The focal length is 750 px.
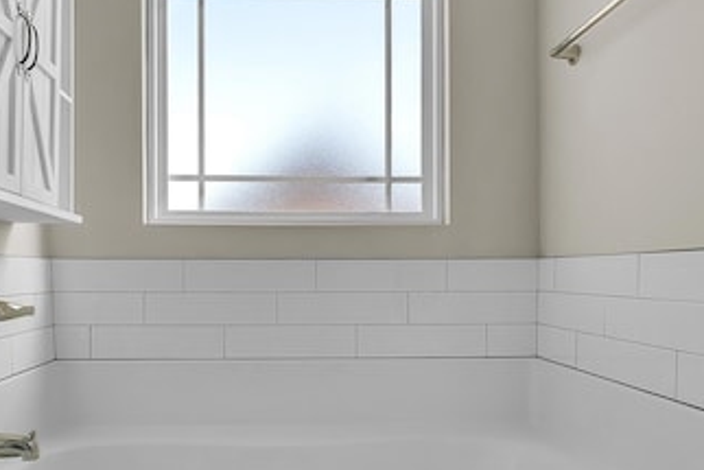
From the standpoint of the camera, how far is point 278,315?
208cm

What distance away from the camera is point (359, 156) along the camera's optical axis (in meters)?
2.25

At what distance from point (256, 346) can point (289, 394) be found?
164 mm

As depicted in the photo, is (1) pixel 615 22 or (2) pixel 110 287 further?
(2) pixel 110 287

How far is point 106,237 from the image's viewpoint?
204 cm

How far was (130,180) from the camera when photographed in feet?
6.76

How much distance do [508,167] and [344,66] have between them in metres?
0.57

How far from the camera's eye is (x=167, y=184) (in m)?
2.16

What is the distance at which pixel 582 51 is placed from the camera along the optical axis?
6.20ft

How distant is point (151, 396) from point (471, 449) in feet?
2.86

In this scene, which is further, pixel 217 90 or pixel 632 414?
pixel 217 90

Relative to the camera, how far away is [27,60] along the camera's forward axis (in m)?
1.37

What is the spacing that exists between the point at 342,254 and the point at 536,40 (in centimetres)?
83

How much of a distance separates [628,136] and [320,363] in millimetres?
987

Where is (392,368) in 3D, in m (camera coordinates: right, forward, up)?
(0.11, 2.10, -0.38)

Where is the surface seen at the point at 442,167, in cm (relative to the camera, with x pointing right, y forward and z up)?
(26, 223, 20)

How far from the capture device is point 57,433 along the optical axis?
1.88m

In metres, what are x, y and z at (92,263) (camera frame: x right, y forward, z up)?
(-0.72, 2.03, -0.08)

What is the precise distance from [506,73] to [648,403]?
3.49ft

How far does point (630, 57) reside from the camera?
1646 mm
